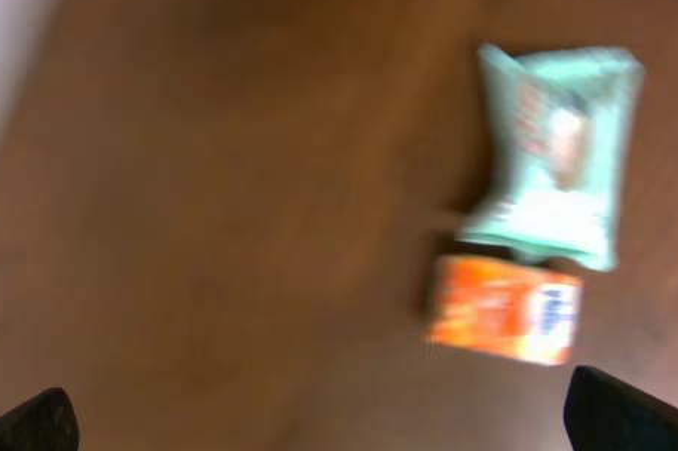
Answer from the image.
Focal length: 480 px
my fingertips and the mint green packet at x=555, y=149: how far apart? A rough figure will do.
The mint green packet at x=555, y=149 is 26 centimeters away.
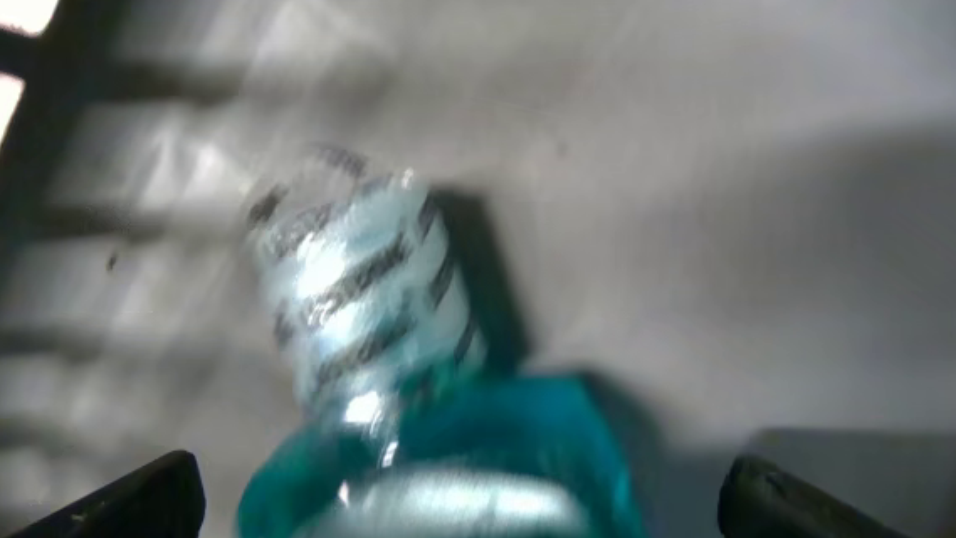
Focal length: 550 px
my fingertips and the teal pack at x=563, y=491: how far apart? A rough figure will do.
The teal pack at x=563, y=491 is 2 centimeters away.
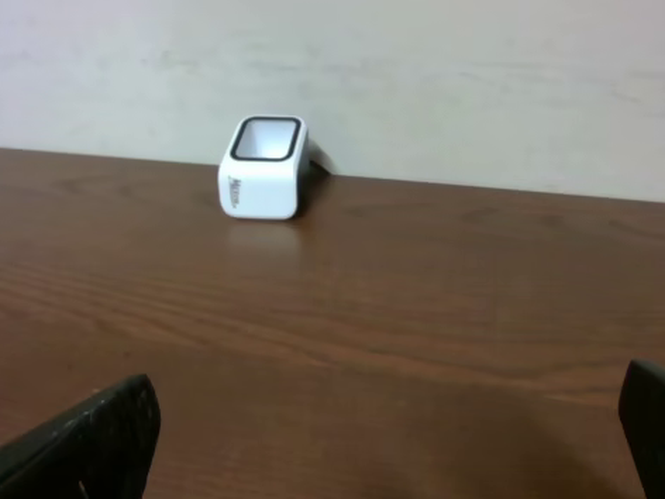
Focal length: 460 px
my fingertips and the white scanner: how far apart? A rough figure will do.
The white scanner is 41 centimeters away.
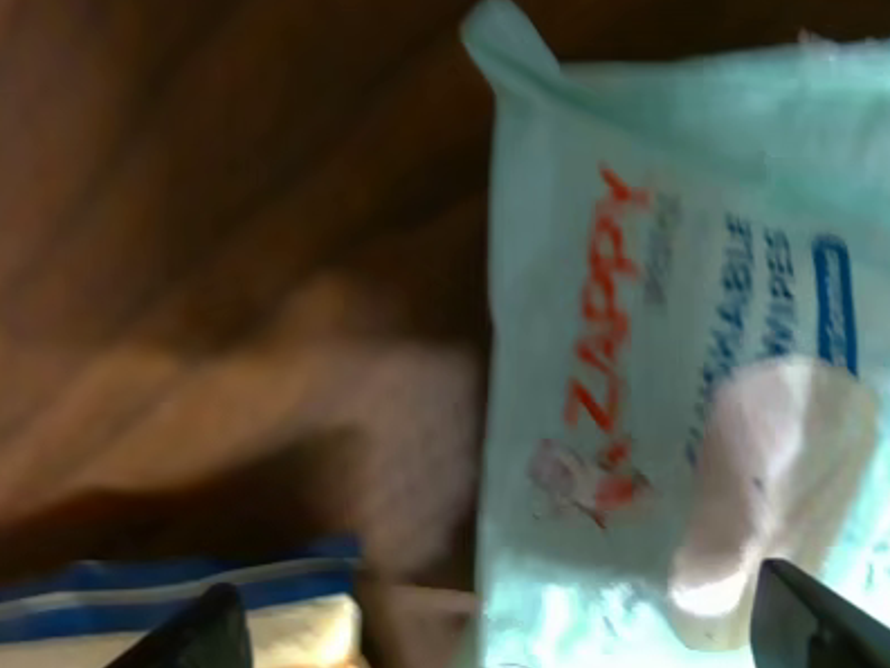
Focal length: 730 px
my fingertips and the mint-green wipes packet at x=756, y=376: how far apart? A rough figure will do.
The mint-green wipes packet at x=756, y=376 is 5 centimeters away.
